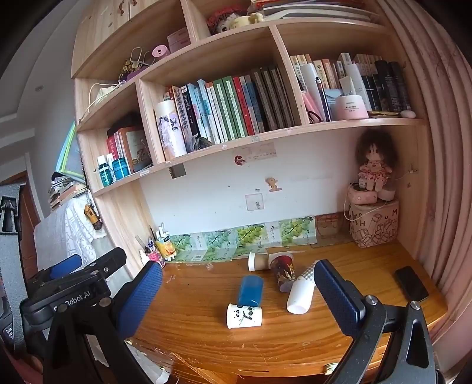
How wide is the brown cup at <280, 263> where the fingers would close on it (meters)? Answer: 0.064
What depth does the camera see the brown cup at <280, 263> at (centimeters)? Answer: 54.5
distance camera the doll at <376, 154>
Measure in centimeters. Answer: 48.0
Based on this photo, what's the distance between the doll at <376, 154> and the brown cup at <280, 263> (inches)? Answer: 19.9
